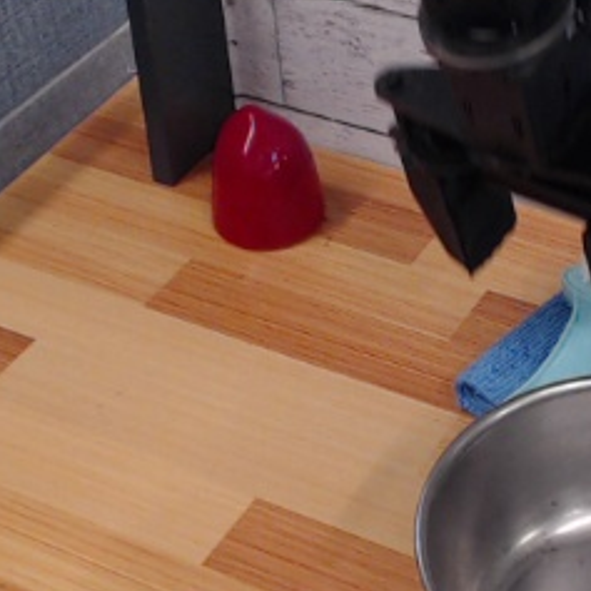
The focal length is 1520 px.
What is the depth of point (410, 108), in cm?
43.5
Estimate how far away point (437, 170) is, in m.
0.443
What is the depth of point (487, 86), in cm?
39.5
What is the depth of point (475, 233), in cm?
47.4
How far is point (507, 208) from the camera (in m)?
0.484
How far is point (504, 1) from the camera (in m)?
0.367
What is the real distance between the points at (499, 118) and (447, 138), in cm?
4.5
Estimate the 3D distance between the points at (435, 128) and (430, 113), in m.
0.012
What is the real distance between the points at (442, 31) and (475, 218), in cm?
9.5
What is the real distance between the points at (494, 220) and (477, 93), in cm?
8.4
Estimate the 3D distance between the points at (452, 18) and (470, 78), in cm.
2.3
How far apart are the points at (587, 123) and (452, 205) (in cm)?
5.7
